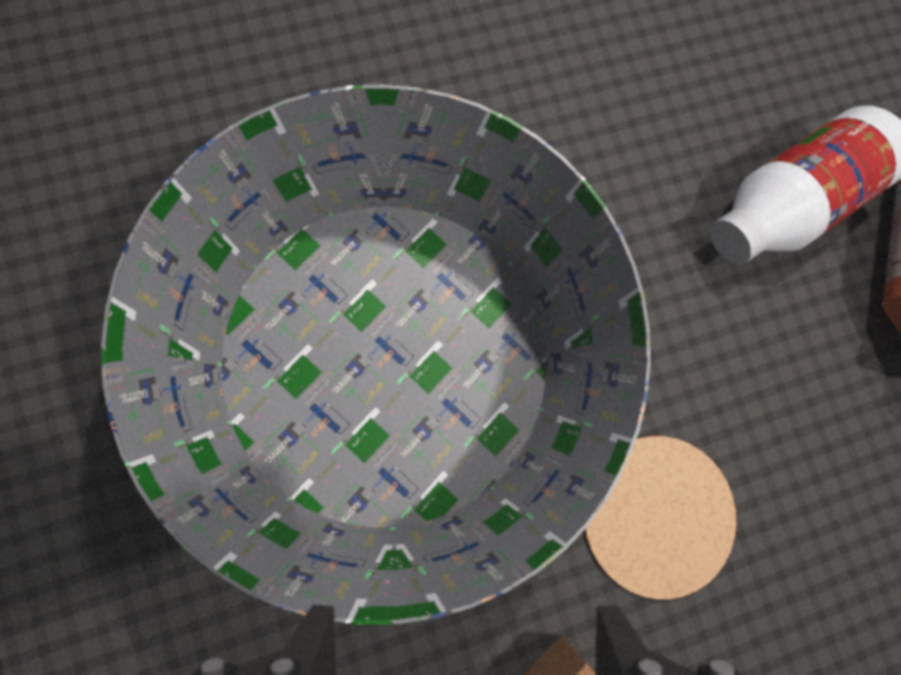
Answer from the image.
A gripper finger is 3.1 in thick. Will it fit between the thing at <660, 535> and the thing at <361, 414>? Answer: No
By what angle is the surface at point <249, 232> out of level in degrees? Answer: 76
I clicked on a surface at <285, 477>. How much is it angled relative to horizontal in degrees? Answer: 0
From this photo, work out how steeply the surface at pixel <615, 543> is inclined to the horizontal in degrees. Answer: 0
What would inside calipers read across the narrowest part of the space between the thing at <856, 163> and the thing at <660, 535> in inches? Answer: 4.4
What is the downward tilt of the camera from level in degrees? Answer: 79
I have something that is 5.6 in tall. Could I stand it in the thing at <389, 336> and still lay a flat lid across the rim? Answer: No
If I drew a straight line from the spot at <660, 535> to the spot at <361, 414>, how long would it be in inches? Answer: 7.4
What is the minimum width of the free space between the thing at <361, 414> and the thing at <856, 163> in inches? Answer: 4.1
